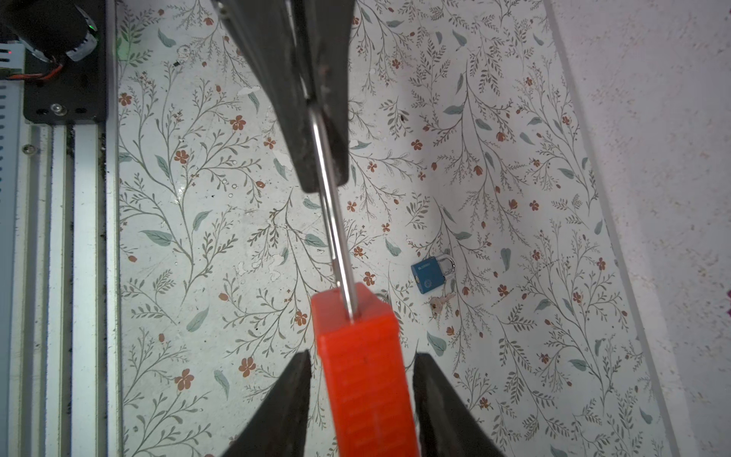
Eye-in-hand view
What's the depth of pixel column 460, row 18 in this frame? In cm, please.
Roughly 44.6 cm.

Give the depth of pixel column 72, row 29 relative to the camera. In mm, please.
278 mm from the camera.

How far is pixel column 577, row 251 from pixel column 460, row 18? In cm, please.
Somewhere around 41.8 cm.

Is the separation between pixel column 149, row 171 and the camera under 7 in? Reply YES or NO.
NO.

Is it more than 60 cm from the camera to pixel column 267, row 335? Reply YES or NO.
NO.

